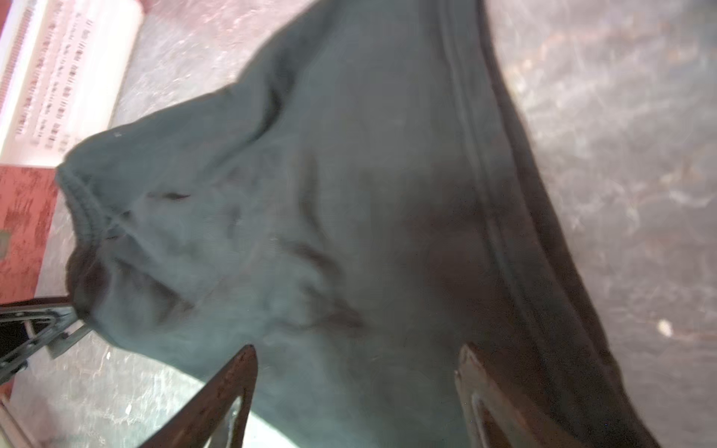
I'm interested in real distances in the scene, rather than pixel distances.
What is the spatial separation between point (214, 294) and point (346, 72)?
18.4 cm

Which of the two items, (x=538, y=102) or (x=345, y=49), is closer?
(x=538, y=102)

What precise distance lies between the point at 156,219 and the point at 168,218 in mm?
20

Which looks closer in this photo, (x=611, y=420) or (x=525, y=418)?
(x=525, y=418)

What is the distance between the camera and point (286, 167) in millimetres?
182

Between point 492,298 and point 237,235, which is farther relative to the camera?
point 237,235

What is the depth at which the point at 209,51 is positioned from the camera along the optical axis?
32.1 cm

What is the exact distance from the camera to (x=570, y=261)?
128 mm

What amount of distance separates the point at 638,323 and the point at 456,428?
99 mm

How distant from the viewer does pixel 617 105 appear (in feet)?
0.42

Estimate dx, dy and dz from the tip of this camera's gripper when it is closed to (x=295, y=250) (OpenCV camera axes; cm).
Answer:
(-3.7, -3.0, 7.2)

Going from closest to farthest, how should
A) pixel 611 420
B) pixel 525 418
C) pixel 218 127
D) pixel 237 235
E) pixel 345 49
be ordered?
pixel 525 418 → pixel 611 420 → pixel 345 49 → pixel 237 235 → pixel 218 127

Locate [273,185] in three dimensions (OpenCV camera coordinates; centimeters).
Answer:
(-5.9, -2.2, 18.7)

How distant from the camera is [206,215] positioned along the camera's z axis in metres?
0.21

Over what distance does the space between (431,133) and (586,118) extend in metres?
0.08

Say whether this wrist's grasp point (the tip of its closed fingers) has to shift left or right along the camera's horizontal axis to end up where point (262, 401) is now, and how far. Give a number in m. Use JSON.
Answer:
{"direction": "left", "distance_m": 0.065}

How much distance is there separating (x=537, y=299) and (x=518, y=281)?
0.037 ft

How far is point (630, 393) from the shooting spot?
11.2 centimetres

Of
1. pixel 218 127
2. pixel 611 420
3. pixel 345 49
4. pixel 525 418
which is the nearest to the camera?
pixel 525 418

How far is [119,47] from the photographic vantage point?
16.20 inches

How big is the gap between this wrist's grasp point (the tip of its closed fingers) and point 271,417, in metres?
0.14

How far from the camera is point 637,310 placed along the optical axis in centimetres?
11.5

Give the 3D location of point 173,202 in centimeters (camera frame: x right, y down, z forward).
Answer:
(-16.7, -1.3, 23.4)

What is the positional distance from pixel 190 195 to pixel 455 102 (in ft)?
0.75

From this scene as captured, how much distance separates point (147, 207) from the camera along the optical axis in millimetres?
252

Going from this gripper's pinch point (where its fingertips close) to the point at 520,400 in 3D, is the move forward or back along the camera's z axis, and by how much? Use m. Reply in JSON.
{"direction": "back", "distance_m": 0.028}

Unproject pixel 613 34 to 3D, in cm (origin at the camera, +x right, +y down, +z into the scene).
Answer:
(13.9, -9.1, 13.4)
